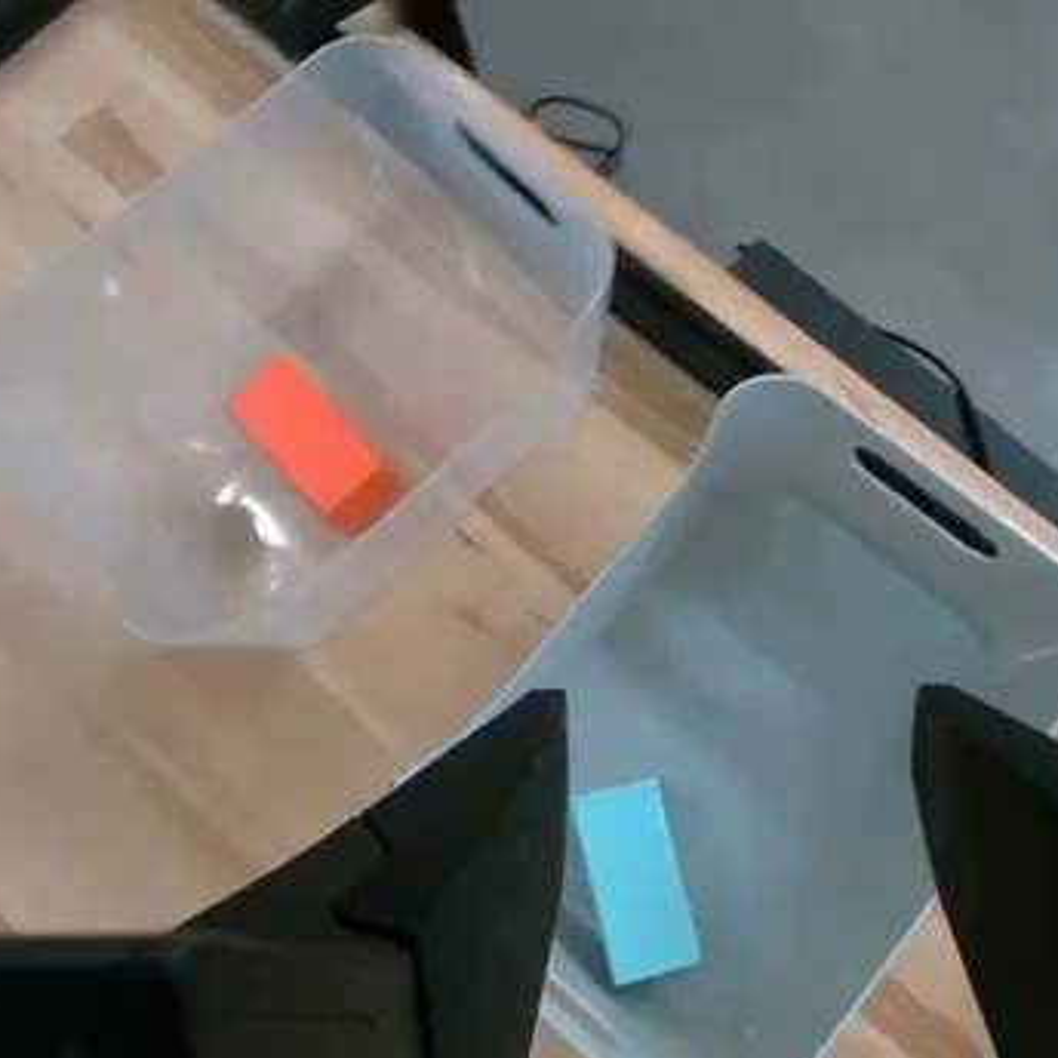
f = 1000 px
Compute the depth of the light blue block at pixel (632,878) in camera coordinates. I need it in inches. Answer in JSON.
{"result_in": 12.8}
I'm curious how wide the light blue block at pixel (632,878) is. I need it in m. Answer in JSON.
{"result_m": 0.030}
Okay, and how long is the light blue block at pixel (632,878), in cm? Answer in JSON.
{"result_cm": 6.2}
